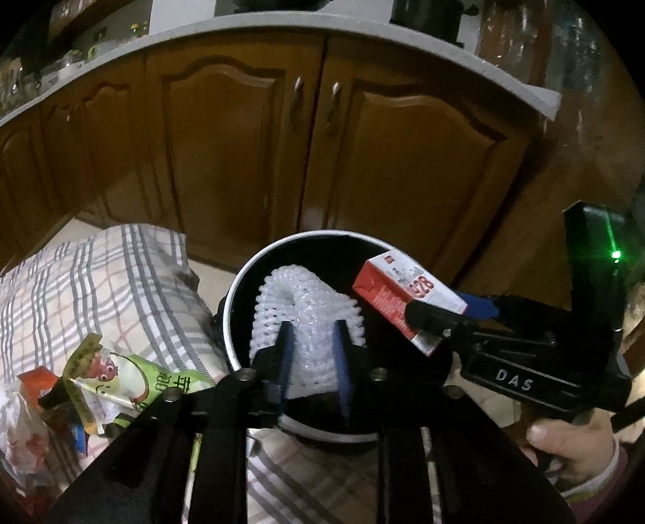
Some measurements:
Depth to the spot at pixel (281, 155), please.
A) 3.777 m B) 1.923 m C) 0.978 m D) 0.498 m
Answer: D
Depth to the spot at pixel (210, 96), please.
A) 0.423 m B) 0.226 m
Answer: A
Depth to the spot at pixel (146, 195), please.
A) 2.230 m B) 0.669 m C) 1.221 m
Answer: B
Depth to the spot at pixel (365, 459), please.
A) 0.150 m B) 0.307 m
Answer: A
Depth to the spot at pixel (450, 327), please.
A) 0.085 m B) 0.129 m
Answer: B
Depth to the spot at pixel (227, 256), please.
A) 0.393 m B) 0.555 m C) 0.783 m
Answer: C
